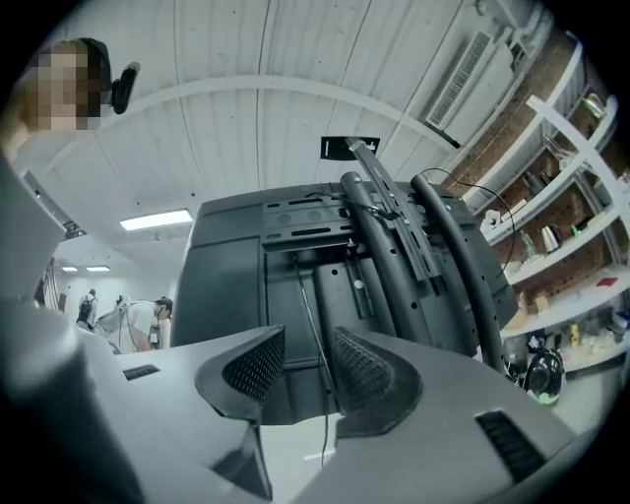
What depth does the camera see the spot at <378, 166> at, in m? Answer in a sentence.
I'd say 0.408 meters.
What's the straight distance from the spot at <322, 187> over to the spot at <378, 166>, in m? Answer in a sentence.
They're about 0.210 meters apart.
Judge whether the spot at <214, 218> lies more than 1.1 meters away from the camera. (yes/no)
no
From this vantage point, how far off is the spot at <220, 219>, in m? Tell me briefly.
0.446 meters, roughly.
